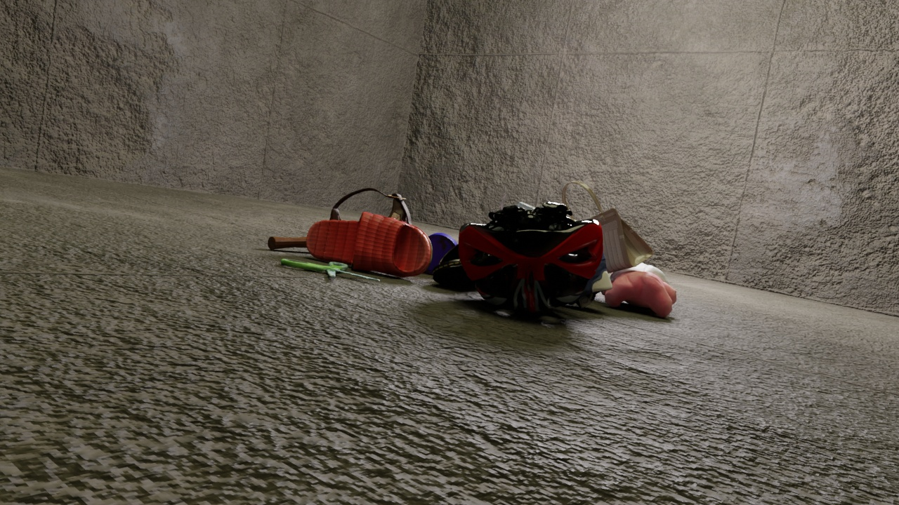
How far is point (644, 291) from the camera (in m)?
1.229
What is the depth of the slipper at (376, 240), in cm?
112.8
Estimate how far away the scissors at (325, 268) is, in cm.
102.4
